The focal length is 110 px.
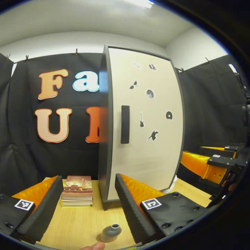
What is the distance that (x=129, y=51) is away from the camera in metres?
0.45

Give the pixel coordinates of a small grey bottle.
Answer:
[110,233]

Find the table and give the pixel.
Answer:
(82, 225)

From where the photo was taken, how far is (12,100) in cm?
58.8

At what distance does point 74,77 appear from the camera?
88.2cm

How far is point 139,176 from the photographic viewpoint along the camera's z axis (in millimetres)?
468

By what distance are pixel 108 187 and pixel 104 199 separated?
0.10 metres

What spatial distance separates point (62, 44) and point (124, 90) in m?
1.18

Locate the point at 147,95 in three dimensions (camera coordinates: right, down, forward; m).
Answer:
(0.105, -0.140, 0.467)

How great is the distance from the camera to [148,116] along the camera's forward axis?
0.47 meters

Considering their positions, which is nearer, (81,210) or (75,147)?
(81,210)

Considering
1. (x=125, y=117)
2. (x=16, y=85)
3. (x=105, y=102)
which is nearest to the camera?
(x=125, y=117)

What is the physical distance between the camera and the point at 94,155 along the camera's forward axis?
0.88m

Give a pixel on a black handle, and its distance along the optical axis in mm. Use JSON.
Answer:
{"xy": [125, 124], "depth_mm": 415}

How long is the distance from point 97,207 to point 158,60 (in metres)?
1.00

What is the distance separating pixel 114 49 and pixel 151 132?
464 millimetres

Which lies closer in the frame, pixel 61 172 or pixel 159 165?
pixel 159 165

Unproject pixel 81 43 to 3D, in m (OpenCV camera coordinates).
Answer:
(-0.397, -1.093, 0.912)

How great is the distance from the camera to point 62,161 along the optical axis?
80.9 centimetres

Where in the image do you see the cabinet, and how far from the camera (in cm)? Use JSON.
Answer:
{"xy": [144, 138], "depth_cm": 46.5}

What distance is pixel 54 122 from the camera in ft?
2.62
